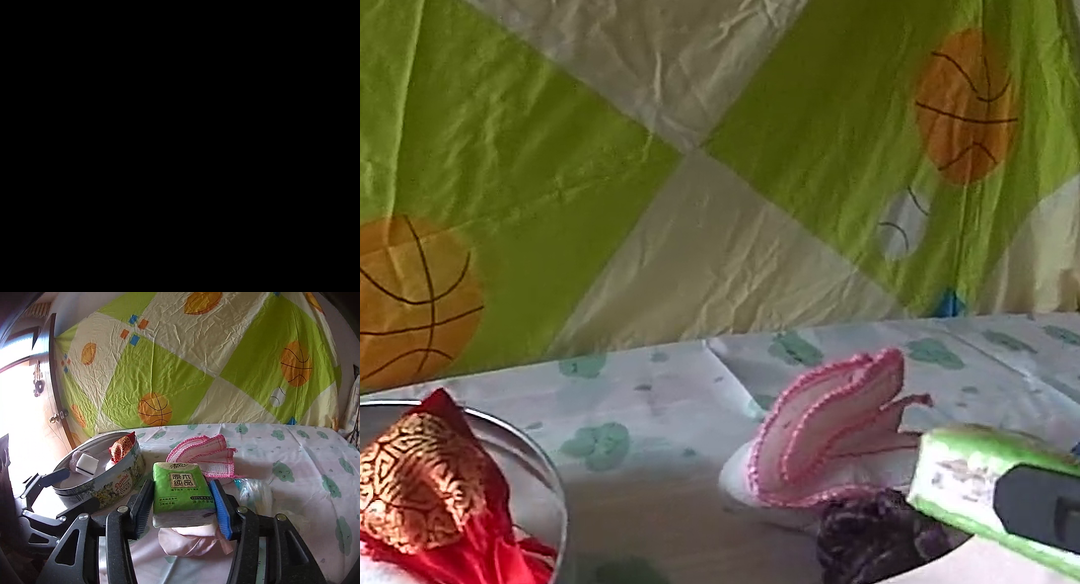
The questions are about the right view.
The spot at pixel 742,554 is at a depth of 10 inches.
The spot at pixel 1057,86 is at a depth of 23 inches.
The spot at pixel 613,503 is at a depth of 12 inches.
